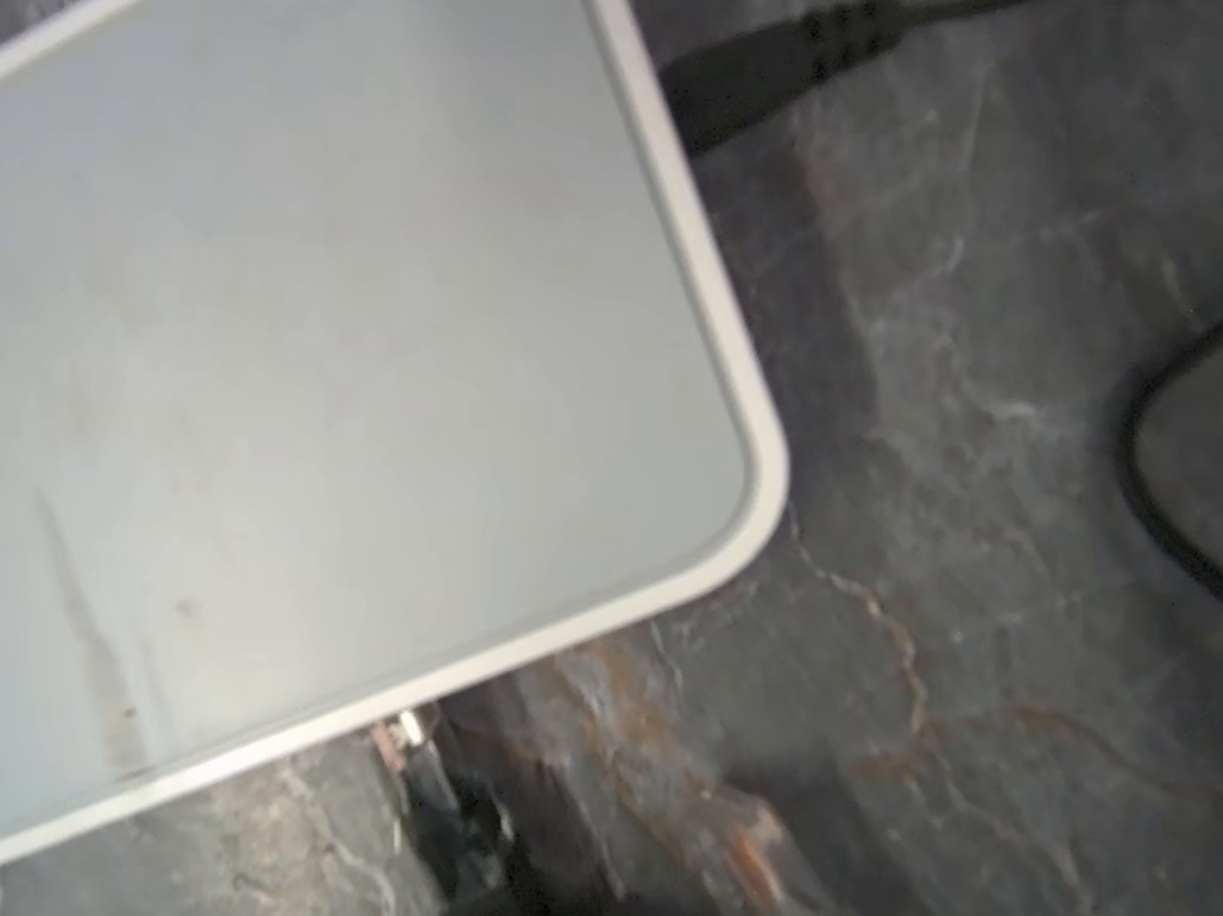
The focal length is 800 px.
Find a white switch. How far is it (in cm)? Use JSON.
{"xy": [213, 347], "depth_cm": 7.6}
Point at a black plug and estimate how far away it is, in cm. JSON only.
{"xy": [445, 816], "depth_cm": 9.1}
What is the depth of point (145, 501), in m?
0.078
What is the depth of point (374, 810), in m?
0.100
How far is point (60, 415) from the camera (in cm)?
7.8
